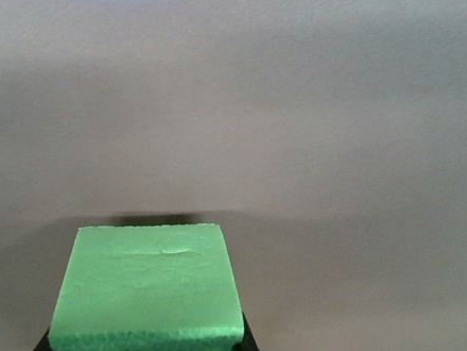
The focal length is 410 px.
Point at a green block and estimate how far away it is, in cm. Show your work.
Location: (146, 324)
Edges: (51, 328), (243, 328)
Apparent span = 243 - 51 = 192 px
Real span ≈ 5.7 cm
Depth = focal length · real span / apparent span = 410 · 5.7 / 192 = 12.2 cm
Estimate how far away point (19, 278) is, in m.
0.206
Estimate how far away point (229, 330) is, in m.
0.123
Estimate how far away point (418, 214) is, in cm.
20.0
